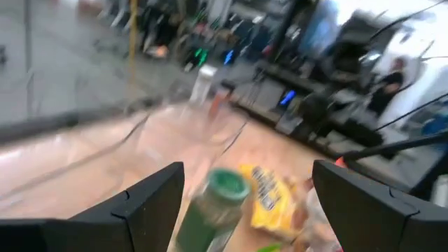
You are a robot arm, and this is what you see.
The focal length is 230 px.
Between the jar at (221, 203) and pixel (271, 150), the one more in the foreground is the jar at (221, 203).
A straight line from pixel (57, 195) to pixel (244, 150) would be 36.6cm long.
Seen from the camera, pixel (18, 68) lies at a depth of 216.0cm.
